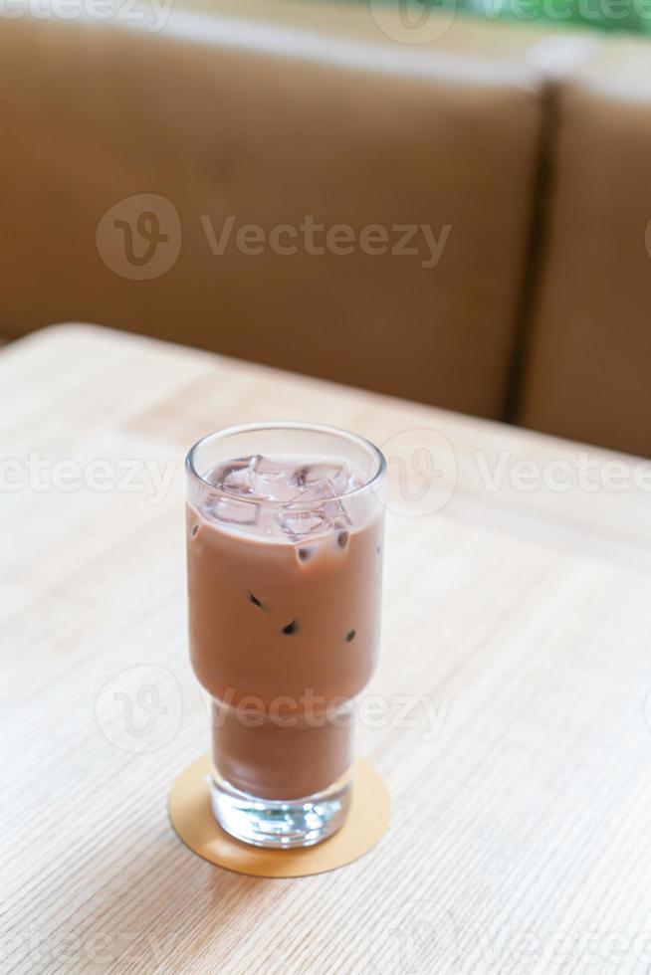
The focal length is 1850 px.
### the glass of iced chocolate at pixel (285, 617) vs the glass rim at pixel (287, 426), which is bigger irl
glass of iced chocolate

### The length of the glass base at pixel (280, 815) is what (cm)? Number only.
5.5

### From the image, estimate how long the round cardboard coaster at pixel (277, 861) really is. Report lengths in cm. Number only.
8.9

